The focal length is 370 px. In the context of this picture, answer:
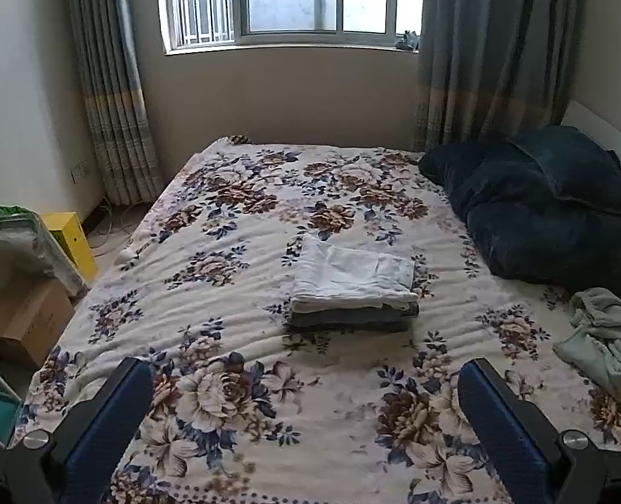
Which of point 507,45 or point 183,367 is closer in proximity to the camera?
point 183,367

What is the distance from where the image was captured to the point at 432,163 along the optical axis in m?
1.352

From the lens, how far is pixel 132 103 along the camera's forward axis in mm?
1641

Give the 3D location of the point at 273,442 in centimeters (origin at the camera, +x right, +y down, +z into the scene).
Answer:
(-6.6, 34.1, 60.5)

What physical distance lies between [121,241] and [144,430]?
1408mm

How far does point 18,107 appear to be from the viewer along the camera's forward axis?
1174 mm

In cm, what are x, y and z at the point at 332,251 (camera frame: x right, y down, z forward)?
(5.3, -0.2, 88.5)

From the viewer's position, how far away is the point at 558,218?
34.76 inches

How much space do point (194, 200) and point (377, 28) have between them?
115.9 centimetres

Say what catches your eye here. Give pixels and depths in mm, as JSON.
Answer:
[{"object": "yellow box", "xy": [70, 240], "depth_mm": 1367}, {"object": "floral bed", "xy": [240, 373], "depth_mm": 720}, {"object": "crumpled pale green garment", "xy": [607, 343], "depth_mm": 716}, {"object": "cardboard box", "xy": [27, 319], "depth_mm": 1080}]

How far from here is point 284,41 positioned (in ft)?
5.177

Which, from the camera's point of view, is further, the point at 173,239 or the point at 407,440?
the point at 173,239

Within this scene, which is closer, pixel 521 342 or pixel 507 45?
pixel 521 342

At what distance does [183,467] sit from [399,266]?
62.3 cm

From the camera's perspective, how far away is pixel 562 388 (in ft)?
2.169

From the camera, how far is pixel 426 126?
62.10 inches

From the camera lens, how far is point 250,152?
5.074 feet

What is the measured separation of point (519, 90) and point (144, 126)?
6.095 feet
